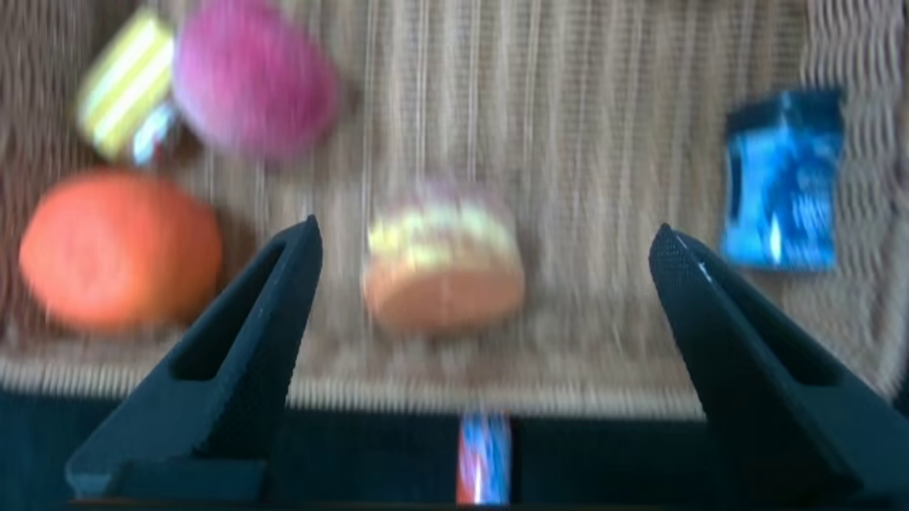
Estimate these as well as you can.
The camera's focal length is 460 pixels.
Is the tuber at pixel <443, 270> more than 10 centimetres in width? Answer: Nope.
